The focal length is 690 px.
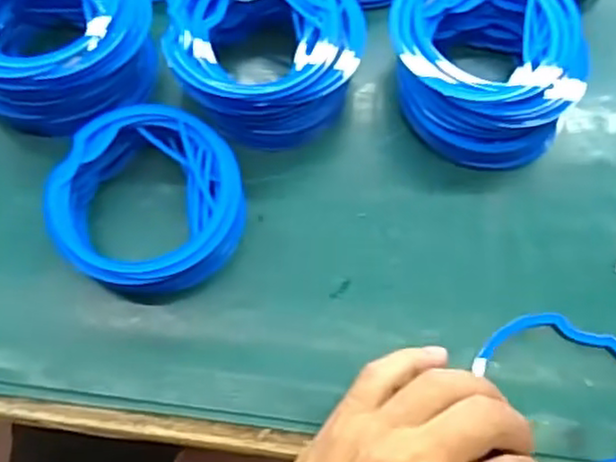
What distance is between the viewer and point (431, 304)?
38.1 centimetres

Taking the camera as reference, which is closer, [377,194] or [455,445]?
[455,445]

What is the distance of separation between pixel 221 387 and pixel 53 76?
18.9cm

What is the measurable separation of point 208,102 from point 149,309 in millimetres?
118

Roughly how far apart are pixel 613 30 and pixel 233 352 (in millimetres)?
325

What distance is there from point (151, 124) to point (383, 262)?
150mm

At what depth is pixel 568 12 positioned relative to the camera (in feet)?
1.253

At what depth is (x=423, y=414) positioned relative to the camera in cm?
31.4

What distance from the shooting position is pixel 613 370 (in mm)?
368

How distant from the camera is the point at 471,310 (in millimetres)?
381

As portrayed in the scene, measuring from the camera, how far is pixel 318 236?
38.9 centimetres

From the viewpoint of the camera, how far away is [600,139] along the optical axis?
41.3 cm

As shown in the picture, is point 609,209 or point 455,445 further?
point 609,209

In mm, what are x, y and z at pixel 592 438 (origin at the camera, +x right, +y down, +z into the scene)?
(142, 102, 357)

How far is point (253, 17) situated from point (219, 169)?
0.116m

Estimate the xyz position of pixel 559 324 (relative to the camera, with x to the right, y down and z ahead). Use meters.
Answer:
(0.132, 0.048, 0.369)

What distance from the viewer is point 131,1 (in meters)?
0.381

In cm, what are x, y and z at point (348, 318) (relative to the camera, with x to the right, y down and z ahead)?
(2.1, 4.5, 37.5)

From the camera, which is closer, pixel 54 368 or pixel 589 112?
pixel 54 368

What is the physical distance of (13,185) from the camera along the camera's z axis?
40.4 cm

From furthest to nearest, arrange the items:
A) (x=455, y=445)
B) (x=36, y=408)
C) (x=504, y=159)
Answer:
(x=504, y=159)
(x=36, y=408)
(x=455, y=445)

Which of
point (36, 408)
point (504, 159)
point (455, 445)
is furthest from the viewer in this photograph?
point (504, 159)

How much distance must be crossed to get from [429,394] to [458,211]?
0.120m
